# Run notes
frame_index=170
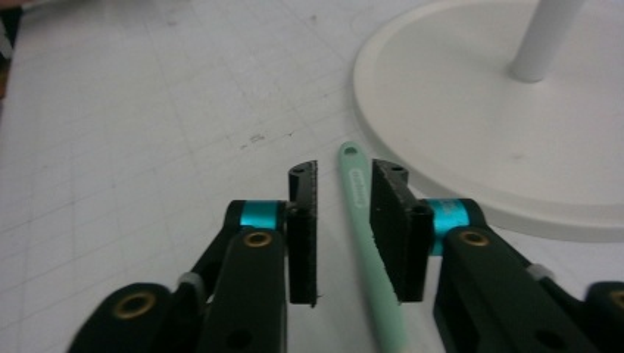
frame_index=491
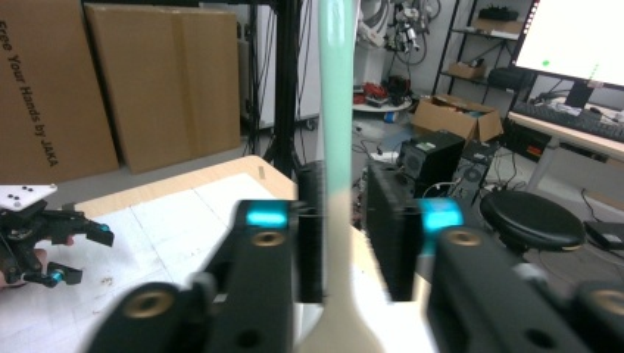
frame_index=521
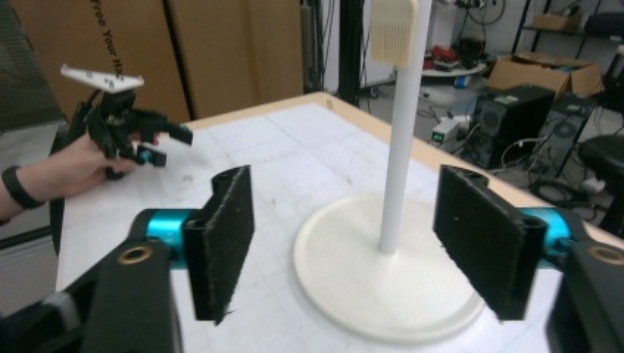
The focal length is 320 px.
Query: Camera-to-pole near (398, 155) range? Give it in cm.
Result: 28.2 cm.
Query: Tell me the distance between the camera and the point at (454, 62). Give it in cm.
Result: 277.9 cm.
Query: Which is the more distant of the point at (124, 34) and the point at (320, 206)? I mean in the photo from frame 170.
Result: The point at (124, 34).
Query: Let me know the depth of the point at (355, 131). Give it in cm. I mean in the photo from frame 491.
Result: 268.4 cm.
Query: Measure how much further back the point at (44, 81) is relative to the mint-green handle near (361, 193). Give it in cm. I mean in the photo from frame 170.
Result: 10.7 cm.
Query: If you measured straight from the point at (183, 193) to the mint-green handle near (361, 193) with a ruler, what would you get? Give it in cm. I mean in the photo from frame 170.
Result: 9.8 cm.
